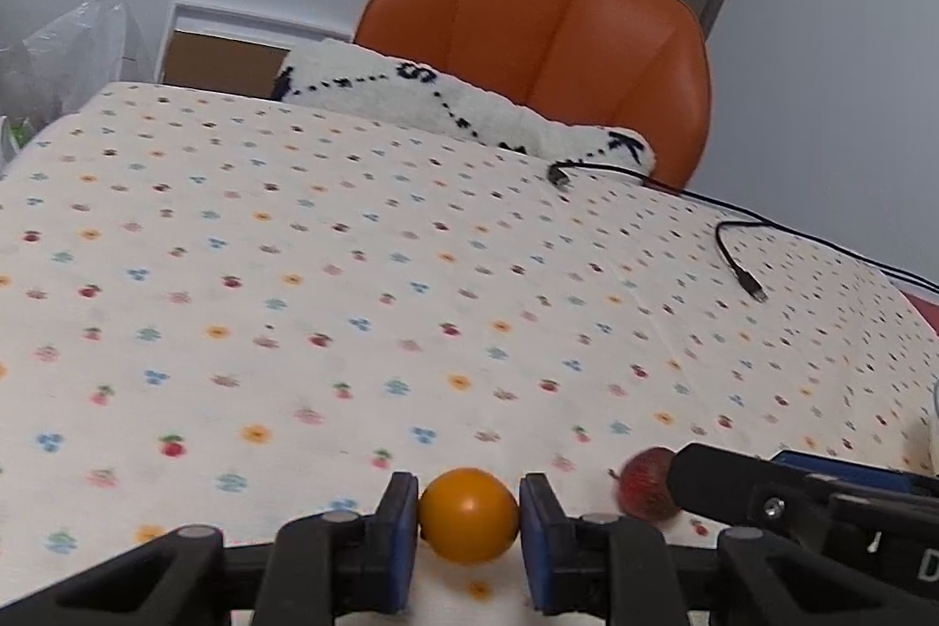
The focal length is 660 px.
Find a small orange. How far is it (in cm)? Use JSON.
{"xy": [466, 514], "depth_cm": 14.0}
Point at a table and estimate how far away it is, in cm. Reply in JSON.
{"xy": [267, 309], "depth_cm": 23.6}
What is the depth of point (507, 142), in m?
0.77
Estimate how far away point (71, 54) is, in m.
1.10
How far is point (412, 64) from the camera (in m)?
0.76
